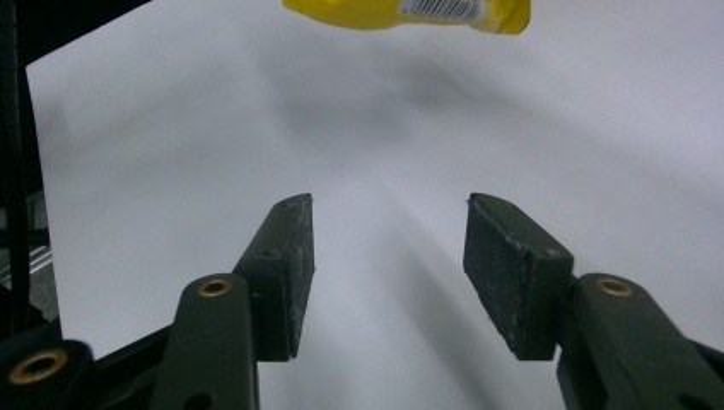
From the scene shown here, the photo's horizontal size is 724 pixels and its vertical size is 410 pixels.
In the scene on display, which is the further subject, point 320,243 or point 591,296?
point 320,243

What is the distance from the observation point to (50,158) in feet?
0.784

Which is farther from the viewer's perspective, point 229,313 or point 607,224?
point 607,224

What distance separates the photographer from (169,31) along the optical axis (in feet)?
0.976

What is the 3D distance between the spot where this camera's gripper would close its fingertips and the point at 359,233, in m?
0.048

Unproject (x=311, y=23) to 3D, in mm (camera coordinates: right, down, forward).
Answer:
(-35, -127, 258)

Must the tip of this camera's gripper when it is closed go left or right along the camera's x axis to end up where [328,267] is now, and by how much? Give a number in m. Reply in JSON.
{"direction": "left", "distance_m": 0.022}

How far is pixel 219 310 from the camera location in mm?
62

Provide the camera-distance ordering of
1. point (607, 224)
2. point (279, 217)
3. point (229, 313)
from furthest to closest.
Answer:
point (607, 224) > point (279, 217) > point (229, 313)

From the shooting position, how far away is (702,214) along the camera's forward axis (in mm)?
131

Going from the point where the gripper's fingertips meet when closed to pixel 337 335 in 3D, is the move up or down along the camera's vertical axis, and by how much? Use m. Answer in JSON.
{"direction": "down", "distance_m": 0.042}

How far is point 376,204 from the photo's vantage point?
165 millimetres

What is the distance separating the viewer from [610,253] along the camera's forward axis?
13.1 centimetres

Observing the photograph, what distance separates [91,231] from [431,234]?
0.177 m

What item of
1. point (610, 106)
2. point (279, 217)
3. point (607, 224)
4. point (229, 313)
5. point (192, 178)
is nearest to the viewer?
point (229, 313)

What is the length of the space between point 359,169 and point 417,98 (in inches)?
2.09

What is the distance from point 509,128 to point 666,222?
7.1cm

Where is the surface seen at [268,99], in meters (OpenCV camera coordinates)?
(-0.055, -0.063, 0.222)

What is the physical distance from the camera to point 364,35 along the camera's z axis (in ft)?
0.779

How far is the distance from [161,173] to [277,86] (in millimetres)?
85

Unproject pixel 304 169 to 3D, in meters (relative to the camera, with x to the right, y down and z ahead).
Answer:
(-0.028, -0.017, 0.185)

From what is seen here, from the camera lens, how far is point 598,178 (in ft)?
0.486

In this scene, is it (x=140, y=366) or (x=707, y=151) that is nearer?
(x=140, y=366)

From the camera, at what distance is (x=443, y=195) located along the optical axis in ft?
0.524

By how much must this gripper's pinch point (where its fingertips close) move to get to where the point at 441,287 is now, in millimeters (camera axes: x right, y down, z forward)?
(21, 24, 26)

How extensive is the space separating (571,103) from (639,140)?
1.31 inches

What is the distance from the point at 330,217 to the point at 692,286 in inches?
5.18
